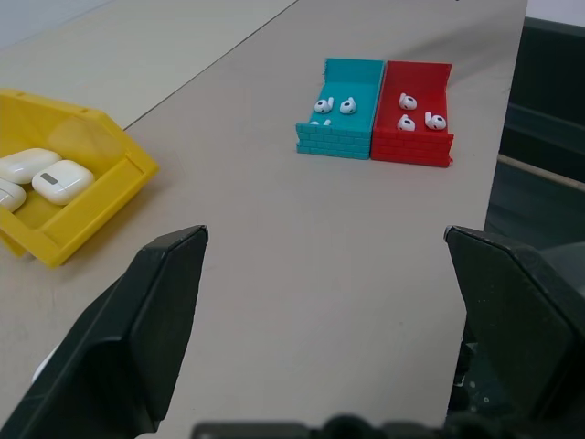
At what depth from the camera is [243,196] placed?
0.307 metres

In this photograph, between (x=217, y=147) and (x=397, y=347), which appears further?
(x=217, y=147)

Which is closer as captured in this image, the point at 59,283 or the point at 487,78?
the point at 59,283

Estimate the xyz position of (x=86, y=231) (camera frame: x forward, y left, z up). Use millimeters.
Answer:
(263, 152, -7)

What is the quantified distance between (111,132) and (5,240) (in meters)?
0.111

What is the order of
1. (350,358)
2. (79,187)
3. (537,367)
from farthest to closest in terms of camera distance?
(79,187) → (350,358) → (537,367)

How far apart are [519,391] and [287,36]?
0.549 meters

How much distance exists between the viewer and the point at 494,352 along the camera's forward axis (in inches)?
3.12

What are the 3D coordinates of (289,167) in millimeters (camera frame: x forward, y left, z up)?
(328, 3, 49)

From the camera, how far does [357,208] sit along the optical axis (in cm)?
28.9

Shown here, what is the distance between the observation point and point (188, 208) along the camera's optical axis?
0.301m

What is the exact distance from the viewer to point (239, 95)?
1.377ft

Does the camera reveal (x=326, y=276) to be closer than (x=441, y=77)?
Yes

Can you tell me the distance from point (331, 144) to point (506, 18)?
0.390m

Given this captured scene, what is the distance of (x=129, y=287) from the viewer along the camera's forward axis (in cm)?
6.7

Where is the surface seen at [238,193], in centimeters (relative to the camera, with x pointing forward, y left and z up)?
(30.9, 4.7, 2.4)

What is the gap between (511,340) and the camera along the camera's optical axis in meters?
0.074

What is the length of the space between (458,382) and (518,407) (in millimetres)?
149

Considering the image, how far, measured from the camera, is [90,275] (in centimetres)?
26.3

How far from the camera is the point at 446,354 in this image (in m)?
0.208

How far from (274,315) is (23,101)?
28.4 centimetres

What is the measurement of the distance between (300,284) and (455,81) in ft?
1.030

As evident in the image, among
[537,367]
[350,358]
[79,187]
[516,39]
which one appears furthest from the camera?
[516,39]
